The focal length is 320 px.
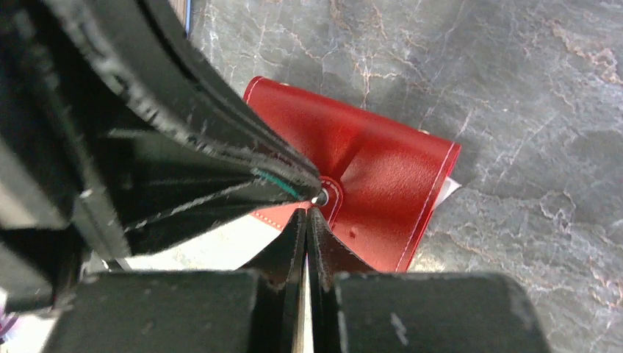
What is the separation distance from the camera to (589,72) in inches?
4.17

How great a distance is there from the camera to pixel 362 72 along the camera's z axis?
146 millimetres

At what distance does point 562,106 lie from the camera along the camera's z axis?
0.111 m

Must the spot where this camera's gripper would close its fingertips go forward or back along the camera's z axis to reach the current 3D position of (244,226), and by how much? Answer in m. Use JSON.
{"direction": "forward", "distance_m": 0.059}

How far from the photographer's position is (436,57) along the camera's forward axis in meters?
0.129

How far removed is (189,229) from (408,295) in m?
0.107

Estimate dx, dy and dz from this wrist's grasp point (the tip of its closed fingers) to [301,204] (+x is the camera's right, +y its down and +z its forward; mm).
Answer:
(-3, -4, 8)

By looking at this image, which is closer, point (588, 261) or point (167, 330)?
point (167, 330)

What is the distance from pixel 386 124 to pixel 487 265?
0.074m

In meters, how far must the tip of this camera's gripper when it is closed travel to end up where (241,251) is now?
0.086

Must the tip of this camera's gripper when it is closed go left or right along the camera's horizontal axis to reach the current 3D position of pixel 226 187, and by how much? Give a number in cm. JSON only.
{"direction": "left", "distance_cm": 2.8}

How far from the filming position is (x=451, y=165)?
0.408 ft

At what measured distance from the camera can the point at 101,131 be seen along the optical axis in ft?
0.227

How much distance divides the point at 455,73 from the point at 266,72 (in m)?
0.096

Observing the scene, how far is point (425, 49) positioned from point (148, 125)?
0.110 metres

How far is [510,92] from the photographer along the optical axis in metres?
0.118

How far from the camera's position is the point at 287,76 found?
16.7cm

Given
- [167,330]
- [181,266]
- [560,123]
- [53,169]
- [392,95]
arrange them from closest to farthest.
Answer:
[167,330], [53,169], [560,123], [392,95], [181,266]

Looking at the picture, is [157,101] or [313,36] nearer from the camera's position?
[157,101]

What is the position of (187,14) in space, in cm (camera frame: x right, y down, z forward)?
(-7.5, -10.1, 19.4)

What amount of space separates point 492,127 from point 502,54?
2.7 cm

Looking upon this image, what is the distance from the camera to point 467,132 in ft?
0.423

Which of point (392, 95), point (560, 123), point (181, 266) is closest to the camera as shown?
point (560, 123)

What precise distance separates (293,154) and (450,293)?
9.9cm

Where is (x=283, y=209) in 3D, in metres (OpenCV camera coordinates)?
(-0.014, 0.017, 0.169)

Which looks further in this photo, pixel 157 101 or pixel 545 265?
pixel 545 265

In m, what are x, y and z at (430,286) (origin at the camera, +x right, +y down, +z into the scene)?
(0.013, 0.011, 0.033)
